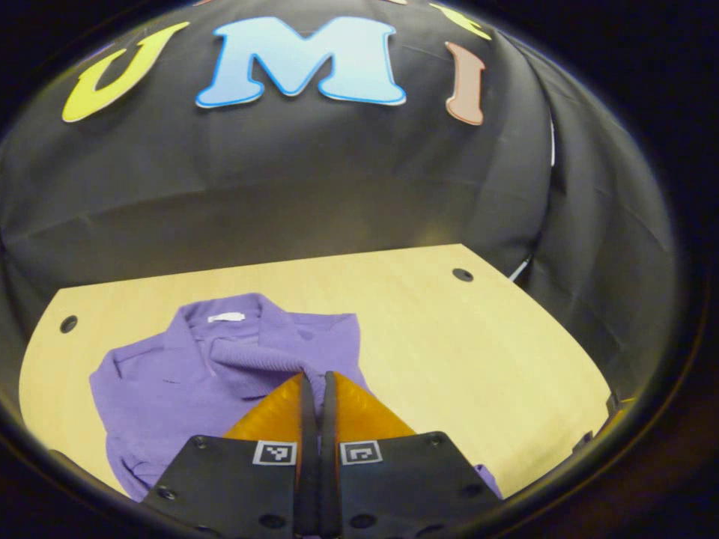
Input: Need the closer of the purple garment at (168, 373) and the collar at (225, 322) to the camera. Reply in plain English.
Output: Closer: the purple garment
Input: What distance separates the pale worktop at (483, 359) from the collar at (225, 322) (inches)? Reply in plain English.
Output: Just about 16.1in.
Input: From the spot at (277, 345), how far is the purple garment at (168, 373) (inches)? Reply in plain English.
Output: Roughly 6.3in.
Input: please estimate depth for the pale worktop at (483, 359)
[inches] Reply in plain English.
Output: I'd say 12.7in.
Input: So how far away from us is the spot at (277, 345) in this picture (inches)? Reply in plain English.
Output: Roughly 11.5in.
Input: Depth reading at the spot at (232, 254) (inches)? Reply in plain English.
Output: It's about 18.0in away.
Input: In this photo, does the spot at (356, 135) lie less than 8.5in from the point the shot was taken from? Return a boolean.
Output: false
